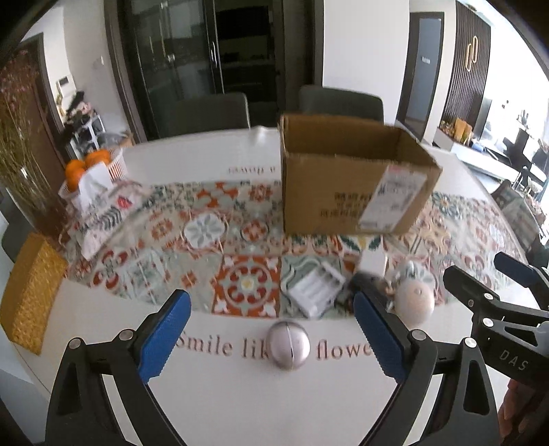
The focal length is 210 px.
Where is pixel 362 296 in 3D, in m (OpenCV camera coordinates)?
(0.050, 0.035, 0.106)

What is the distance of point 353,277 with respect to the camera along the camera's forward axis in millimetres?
270

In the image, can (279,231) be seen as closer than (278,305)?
No

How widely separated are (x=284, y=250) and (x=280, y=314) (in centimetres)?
10.6

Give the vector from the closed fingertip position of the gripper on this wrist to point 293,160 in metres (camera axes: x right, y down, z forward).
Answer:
(0.025, -0.121, 0.106)

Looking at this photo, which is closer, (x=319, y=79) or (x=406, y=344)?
(x=406, y=344)

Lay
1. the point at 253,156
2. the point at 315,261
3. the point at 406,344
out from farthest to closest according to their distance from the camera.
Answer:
the point at 253,156 → the point at 315,261 → the point at 406,344

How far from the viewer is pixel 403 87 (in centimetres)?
236.0

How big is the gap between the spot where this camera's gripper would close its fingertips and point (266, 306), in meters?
0.160

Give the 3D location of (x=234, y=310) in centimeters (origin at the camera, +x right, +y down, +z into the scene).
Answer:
(-5.2, 10.6, 27.4)

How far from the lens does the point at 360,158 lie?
0.375 m

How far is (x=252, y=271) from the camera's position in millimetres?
312

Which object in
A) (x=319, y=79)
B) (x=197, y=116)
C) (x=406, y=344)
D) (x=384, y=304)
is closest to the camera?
(x=406, y=344)

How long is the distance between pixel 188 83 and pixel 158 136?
22.88 inches

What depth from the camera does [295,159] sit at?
0.236m

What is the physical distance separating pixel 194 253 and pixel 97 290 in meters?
0.219

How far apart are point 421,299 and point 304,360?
0.178m

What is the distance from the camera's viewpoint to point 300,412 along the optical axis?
0.182 meters

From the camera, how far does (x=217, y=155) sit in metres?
0.541

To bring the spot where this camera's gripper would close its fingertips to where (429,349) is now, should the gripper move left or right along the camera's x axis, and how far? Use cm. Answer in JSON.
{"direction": "right", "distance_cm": 6.2}

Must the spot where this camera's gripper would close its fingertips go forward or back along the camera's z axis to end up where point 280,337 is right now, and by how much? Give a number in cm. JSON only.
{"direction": "forward", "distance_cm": 9.1}

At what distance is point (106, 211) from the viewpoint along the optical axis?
34.2 centimetres

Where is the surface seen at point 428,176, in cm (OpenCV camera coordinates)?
(22.1, -8.1, 23.2)

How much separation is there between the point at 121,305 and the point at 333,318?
1.092 ft

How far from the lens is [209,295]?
0.946 ft

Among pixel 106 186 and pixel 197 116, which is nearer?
pixel 106 186

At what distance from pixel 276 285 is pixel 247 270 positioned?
50 mm
